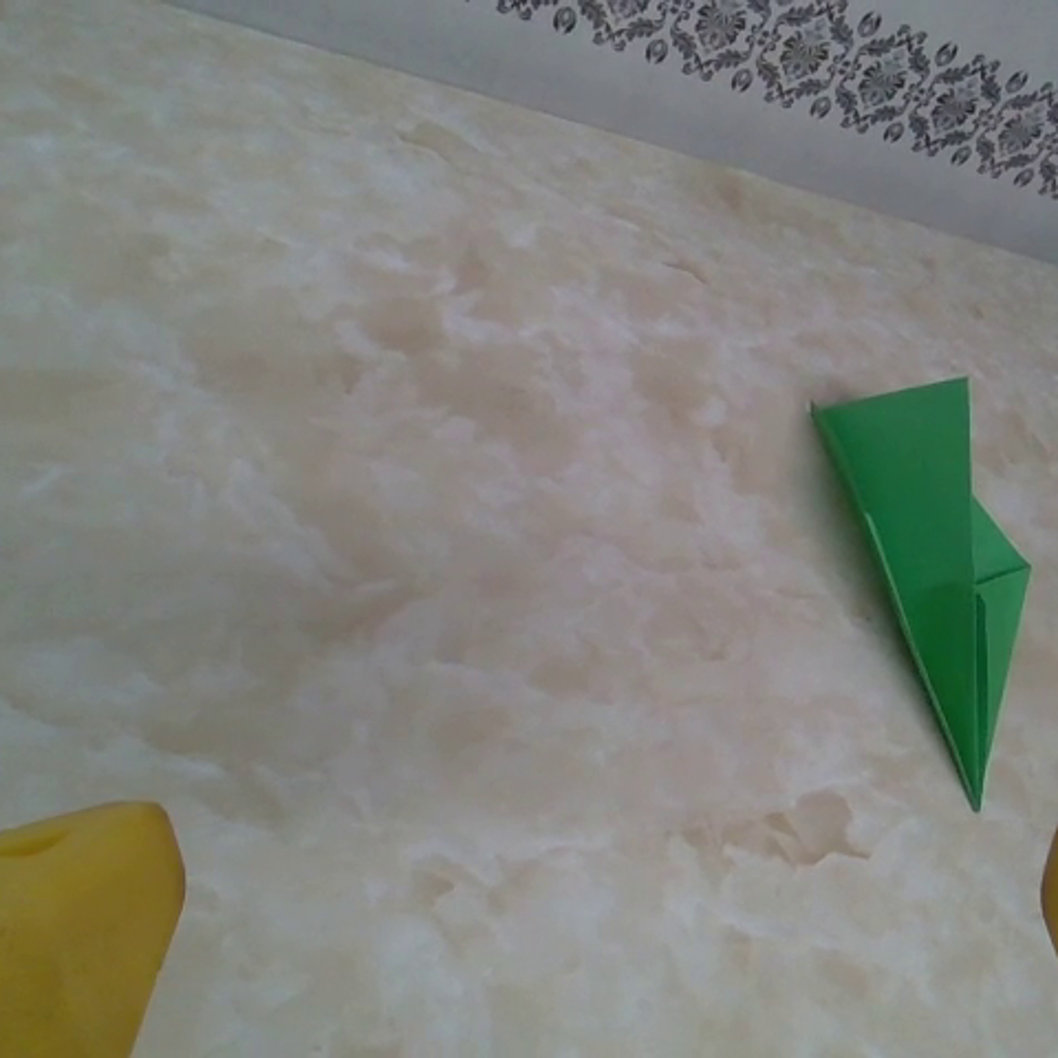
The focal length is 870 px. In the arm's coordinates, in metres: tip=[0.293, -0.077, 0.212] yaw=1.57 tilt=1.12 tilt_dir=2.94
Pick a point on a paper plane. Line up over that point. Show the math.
Paper plane: pixel (933, 554)
Spot straight below the gripper: (342, 1037)
Offset right in the image ~ 0.222 m
Offset up in the image ~ 0.198 m
Image right, in the arm's axes = (cos(yaw), sin(yaw)) = (cos(1.57), sin(1.57)) = (0.001, 1.000)
Image up, in the arm's axes = (-sin(yaw), cos(yaw)) = (-1.000, 0.001)
Move = offset right * image right + offset up * image up = 0.222 * (0.001, 1.000) + 0.198 * (-1.000, 0.001) = (-0.198, 0.222) m
Target = tip + move = (0.293, -0.077) + (-0.198, 0.222) = (0.095, 0.145) m
Length of the move = sqrt((-0.198)**2 + 0.222**2) = 0.297 m
Lined up to begin with (within 0.02 m)? 0.297 >= 0.02, so no
